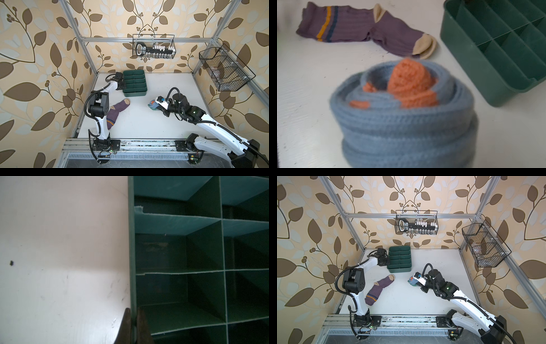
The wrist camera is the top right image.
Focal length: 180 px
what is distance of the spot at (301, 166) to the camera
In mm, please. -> 279 mm
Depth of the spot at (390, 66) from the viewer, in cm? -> 7.0 cm
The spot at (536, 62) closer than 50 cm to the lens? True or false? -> true
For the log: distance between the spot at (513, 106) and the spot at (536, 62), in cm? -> 9.5 cm
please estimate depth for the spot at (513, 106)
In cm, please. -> 36.3 cm
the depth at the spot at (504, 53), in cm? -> 33.6 cm
